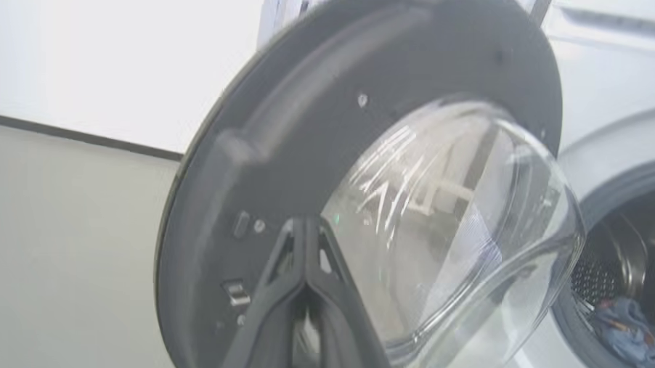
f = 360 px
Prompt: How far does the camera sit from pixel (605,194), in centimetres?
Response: Approximately 40.9 centimetres

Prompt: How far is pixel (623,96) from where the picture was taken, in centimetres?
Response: Approximately 37.9 centimetres

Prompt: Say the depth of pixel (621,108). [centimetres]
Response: Approximately 38.0 centimetres

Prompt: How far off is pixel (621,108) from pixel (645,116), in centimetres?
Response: Approximately 2.3 centimetres

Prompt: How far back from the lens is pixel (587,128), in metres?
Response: Approximately 0.405 metres

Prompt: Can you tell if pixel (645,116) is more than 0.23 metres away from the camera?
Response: Yes

